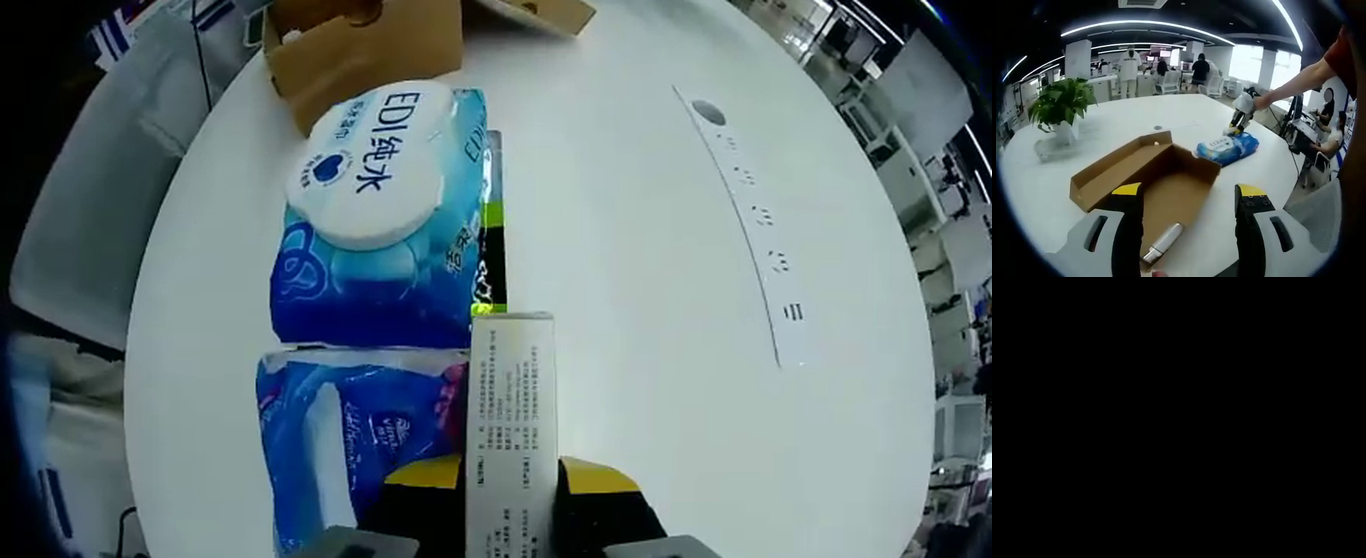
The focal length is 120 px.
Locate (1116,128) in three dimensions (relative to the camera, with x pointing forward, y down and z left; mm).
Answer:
(538, -22, 345)

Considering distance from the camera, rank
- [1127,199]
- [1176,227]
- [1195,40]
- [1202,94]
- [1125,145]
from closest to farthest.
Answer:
[1127,199] → [1176,227] → [1125,145] → [1202,94] → [1195,40]

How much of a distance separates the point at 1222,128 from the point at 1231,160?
0.927ft

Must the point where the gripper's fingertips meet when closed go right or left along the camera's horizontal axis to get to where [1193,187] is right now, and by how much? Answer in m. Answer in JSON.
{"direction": "right", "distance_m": 0.025}

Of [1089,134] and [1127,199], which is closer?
[1127,199]

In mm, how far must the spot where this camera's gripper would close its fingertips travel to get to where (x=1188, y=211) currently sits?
195

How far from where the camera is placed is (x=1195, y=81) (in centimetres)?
307.3

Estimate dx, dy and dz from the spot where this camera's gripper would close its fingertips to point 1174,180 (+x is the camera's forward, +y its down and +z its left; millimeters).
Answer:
(216, 87, 30)

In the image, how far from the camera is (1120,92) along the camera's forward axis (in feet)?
8.536

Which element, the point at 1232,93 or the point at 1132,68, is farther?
the point at 1232,93

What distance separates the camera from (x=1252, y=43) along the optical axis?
374.2cm

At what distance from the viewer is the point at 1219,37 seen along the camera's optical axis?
4120 millimetres

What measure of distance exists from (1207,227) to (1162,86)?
9.590ft

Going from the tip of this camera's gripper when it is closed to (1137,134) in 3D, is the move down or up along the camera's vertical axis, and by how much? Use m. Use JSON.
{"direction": "up", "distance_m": 0.045}

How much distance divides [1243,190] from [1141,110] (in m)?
0.772

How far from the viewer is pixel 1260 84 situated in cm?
417.5

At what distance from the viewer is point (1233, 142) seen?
1.406 ft

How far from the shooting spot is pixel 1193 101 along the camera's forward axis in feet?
3.371

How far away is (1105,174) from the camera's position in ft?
0.914

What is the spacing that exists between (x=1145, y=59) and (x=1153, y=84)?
3.448 m

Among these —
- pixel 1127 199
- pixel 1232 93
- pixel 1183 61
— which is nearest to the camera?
pixel 1127 199

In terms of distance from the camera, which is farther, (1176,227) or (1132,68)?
(1132,68)

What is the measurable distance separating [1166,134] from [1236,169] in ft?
0.887

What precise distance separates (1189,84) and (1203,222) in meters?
3.772

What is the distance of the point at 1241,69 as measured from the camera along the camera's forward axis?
4682 mm

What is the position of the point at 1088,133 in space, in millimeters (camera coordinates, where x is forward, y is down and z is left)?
(471, 1, 492)

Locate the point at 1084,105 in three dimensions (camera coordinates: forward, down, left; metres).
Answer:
(0.407, -0.130, 0.469)
